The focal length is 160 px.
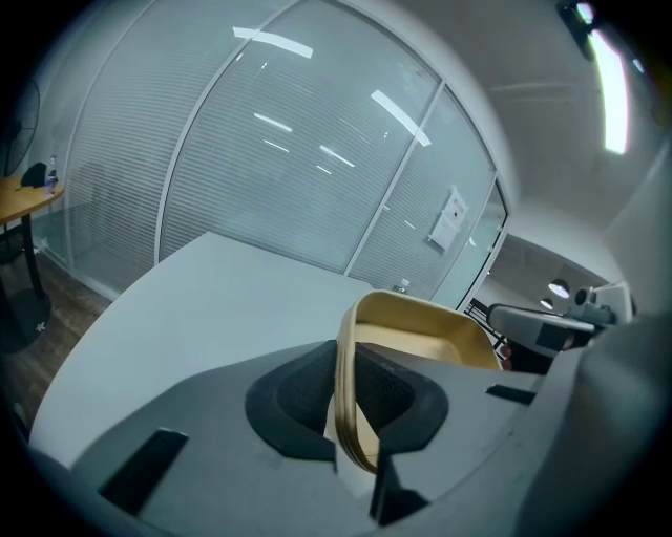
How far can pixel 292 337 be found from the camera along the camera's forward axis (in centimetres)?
37.1

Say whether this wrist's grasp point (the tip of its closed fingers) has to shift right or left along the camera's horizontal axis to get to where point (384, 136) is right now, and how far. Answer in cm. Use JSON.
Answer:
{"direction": "right", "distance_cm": 25.2}

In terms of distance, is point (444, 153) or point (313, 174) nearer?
point (313, 174)

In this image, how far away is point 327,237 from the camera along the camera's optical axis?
2.891 feet

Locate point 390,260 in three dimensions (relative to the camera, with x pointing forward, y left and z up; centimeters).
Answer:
(110.6, -36.9, 4.9)

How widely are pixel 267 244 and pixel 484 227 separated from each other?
220.2 centimetres

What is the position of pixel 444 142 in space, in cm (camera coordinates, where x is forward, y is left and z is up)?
(83.3, -76.2, 90.6)

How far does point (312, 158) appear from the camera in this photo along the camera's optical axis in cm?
67.8

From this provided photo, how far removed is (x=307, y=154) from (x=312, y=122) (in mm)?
169

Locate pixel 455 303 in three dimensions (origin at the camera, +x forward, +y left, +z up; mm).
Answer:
(1822, -1563, -488)

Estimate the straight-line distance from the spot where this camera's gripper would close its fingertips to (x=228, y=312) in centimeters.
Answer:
36.2

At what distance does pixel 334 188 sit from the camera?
2.552 ft

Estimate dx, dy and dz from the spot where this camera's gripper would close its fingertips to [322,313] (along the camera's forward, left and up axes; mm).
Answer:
(421, 62, -104)

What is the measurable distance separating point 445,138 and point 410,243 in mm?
846

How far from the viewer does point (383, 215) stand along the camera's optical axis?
0.939 m

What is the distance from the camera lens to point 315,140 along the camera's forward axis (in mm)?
641

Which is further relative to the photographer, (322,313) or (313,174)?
(313,174)

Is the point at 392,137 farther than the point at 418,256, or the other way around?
the point at 418,256

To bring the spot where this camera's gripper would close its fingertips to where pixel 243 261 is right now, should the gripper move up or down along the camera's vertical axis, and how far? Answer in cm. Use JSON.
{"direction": "up", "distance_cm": 7.6}

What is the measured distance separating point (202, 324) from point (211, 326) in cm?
2.1

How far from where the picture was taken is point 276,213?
735 millimetres

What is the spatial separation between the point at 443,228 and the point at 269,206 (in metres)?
1.287

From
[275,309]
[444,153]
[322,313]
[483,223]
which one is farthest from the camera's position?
[483,223]

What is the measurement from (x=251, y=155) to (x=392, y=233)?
0.916m

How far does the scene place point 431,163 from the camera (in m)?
0.878

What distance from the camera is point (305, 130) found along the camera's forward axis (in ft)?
1.982

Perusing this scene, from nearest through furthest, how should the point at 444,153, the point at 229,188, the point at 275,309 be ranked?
the point at 275,309
the point at 229,188
the point at 444,153
